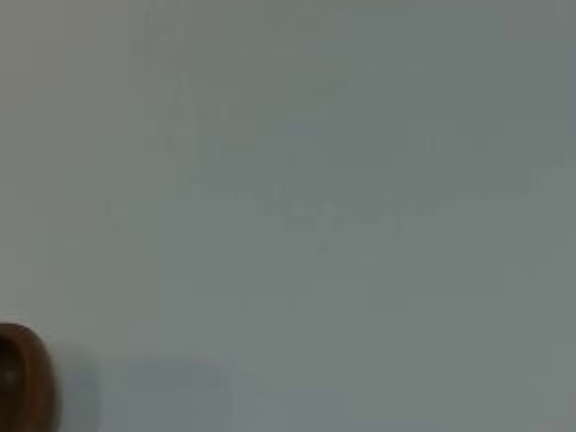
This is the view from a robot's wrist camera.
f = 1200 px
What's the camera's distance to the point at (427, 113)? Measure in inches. From the look of it, the point at (427, 113) is 23.2 inches from the camera.
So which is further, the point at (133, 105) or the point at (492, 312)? Between the point at (133, 105) and the point at (492, 312), the greater distance from the camera belongs to the point at (133, 105).
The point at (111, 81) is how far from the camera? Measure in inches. Measured from the camera, the point at (111, 81) is 24.6 inches away.
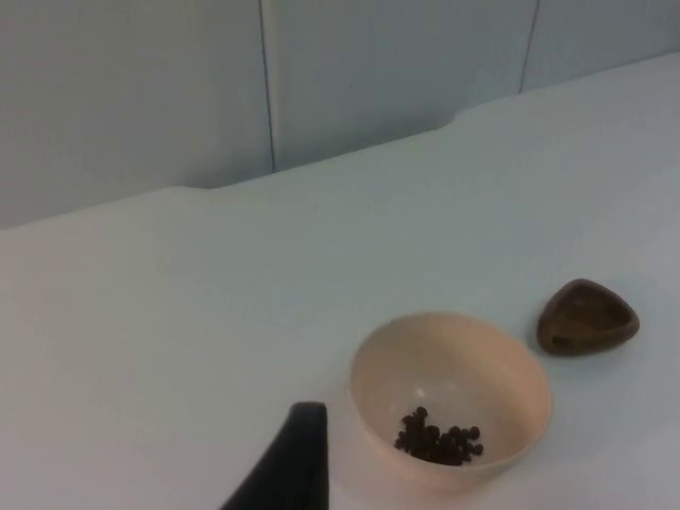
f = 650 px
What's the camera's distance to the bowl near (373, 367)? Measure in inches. From the look of it, the bowl near (373, 367) is 20.3 inches from the camera.
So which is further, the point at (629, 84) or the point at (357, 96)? Between the point at (629, 84) and the point at (357, 96), the greater distance from the camera belongs to the point at (629, 84).
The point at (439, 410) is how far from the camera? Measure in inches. Measured from the camera, the point at (439, 410) is 21.1 inches away.
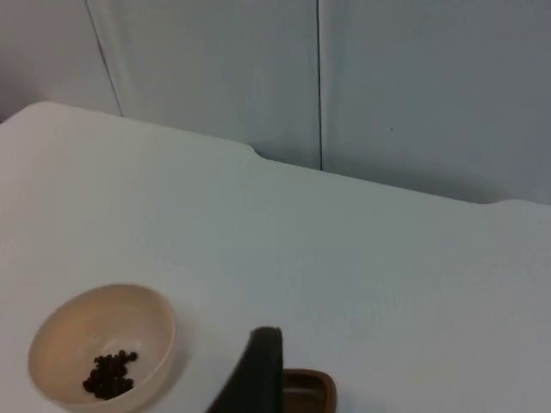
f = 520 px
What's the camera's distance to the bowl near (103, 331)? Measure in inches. From the look of it, the bowl near (103, 331) is 23.2 inches from the camera.
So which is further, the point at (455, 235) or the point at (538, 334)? Between the point at (455, 235) and the point at (538, 334), the greater distance from the camera belongs to the point at (455, 235).
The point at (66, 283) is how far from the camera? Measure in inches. Measured from the camera, the point at (66, 283) is 26.7 inches away.
